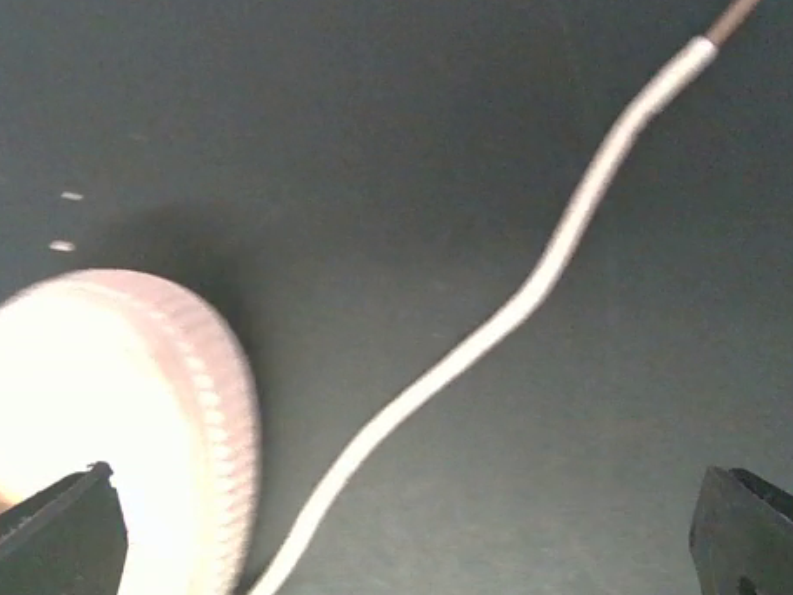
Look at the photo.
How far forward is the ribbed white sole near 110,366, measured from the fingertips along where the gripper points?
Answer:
Approx. 7.2 centimetres.
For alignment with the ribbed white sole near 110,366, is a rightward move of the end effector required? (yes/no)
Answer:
no
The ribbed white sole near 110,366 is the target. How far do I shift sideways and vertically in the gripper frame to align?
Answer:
7.5 centimetres to the left; 2.6 centimetres down.
